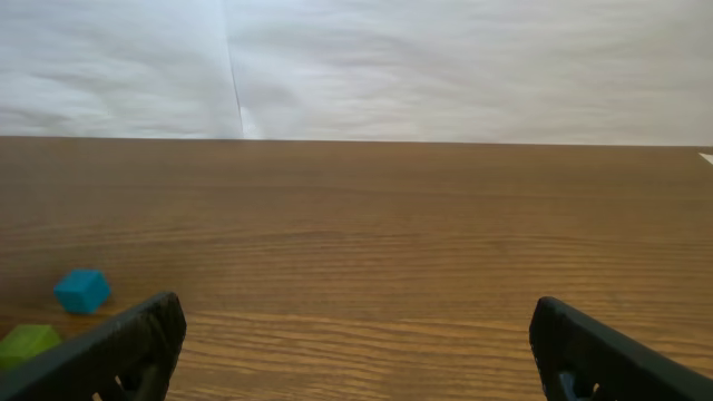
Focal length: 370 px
can u tell if the green cube at pixel (27, 342) is left or right of gripper Answer: left
Work out how far the gripper fingertips are from the blue cube at pixel (82, 291). Give it in millimetres. A rough figure will do. Answer: about 319 millimeters
Robot self-check: advance 200 millimeters in gripper direction; still short of the green cube at pixel (27, 342)? Answer: no
